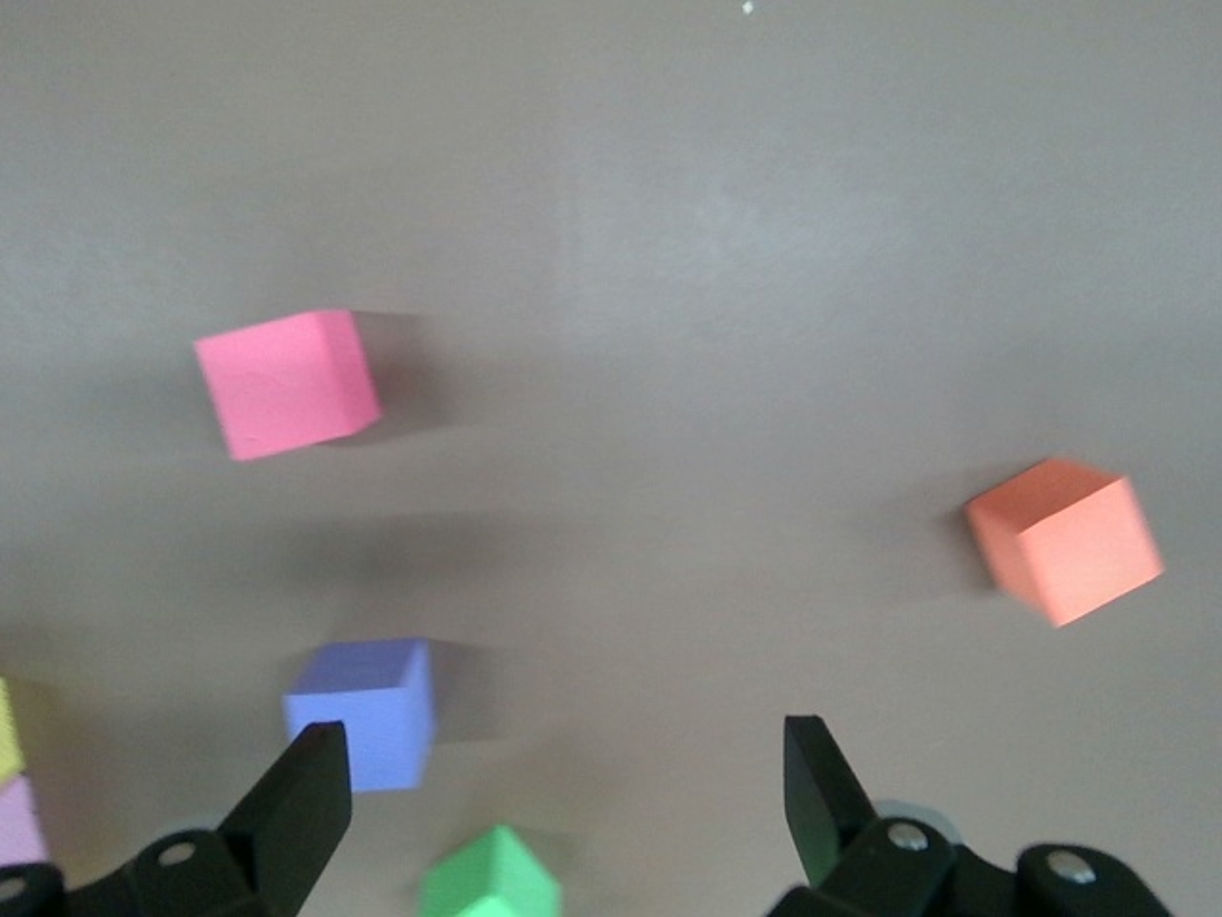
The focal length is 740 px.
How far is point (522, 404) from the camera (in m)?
0.413
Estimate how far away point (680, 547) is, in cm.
43.7
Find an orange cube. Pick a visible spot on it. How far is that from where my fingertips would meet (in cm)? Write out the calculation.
Where the fingertips would meet: pixel (566, 730), depth ≈ 16.4 cm
Orange cube: pixel (1062, 539), depth ≈ 38.7 cm
Forward = object depth - fingertip depth = 38.7 - 16.4 = 22.3 cm
Right of the fingertips ≈ 24.7 cm
Down from the fingertips ≈ -1.8 cm
Distance = sqrt(forward^2 + right^2 + down^2) = sqrt(22.3^2 + 24.7^2 + (-1.8)^2) = 33.3 cm
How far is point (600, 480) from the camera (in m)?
0.425
